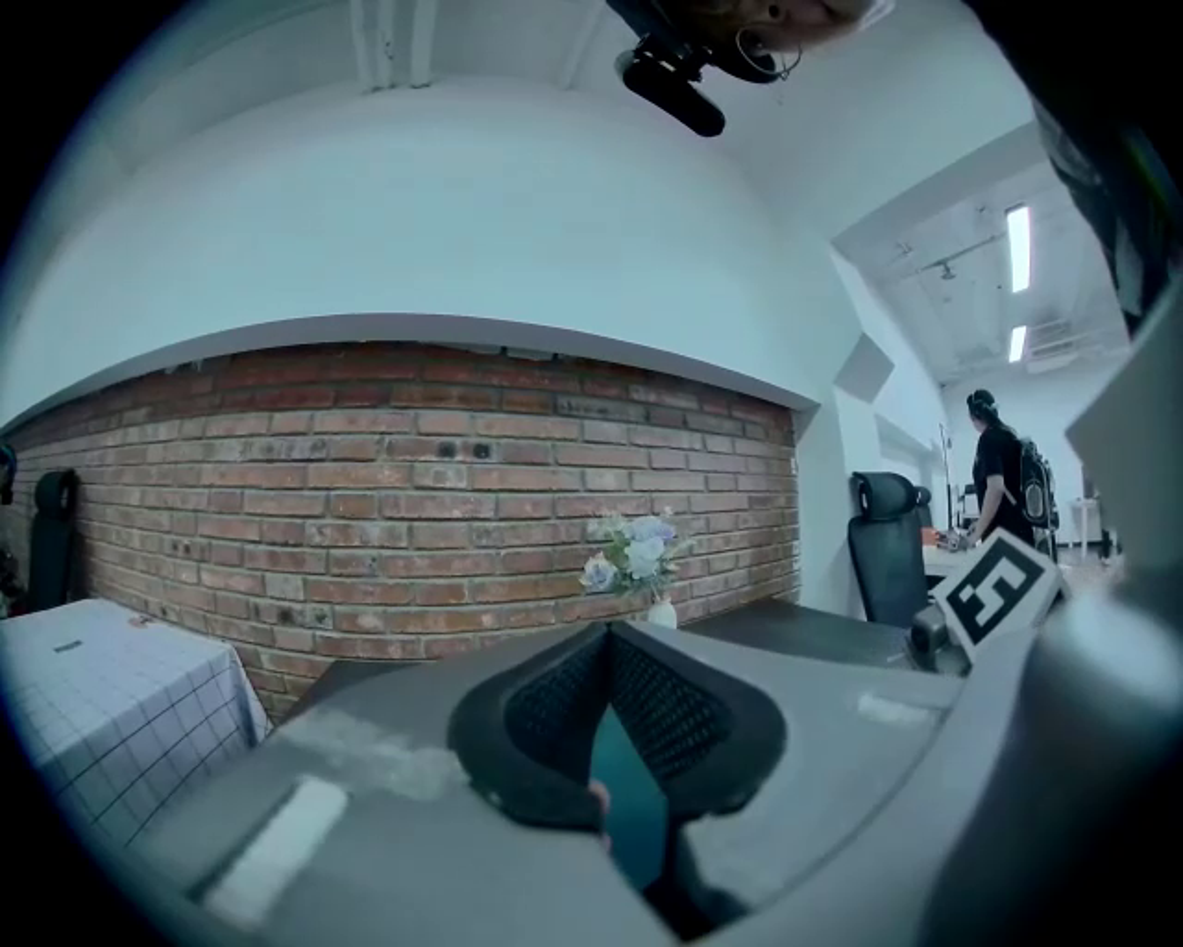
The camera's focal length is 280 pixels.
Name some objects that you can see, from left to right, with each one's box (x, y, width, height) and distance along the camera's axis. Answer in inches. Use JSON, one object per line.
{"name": "flower bouquet", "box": [580, 514, 109, 98], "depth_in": 18.5}
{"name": "white vase", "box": [647, 597, 31, 32], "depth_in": 20.7}

